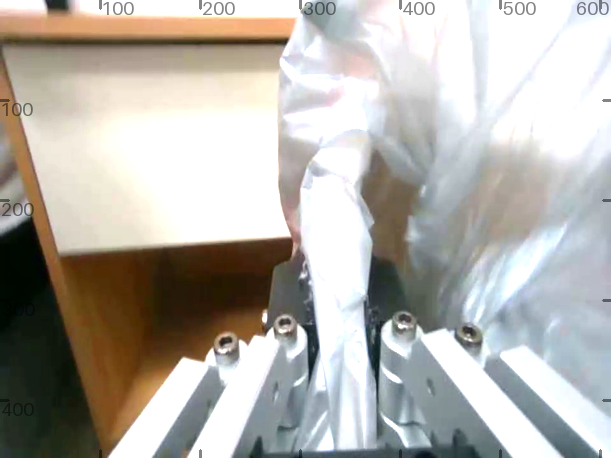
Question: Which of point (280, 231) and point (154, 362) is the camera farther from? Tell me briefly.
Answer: Point (154, 362) is further.

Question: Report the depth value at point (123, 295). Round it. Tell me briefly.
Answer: Estimated at 46 centimetres.

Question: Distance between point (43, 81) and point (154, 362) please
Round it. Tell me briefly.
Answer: Close to 35 centimetres.

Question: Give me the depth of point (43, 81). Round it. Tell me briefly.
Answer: About 27 centimetres.

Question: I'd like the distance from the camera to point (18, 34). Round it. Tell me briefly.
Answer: 25 centimetres, roughly.

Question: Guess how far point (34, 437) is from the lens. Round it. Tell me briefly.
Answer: It's 44 centimetres away.

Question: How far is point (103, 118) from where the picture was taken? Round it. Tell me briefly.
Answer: Looks like 29 centimetres.

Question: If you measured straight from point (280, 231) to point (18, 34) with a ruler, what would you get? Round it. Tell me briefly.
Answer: Straight line: 26 centimetres.

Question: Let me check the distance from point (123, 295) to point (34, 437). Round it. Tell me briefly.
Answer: 19 centimetres

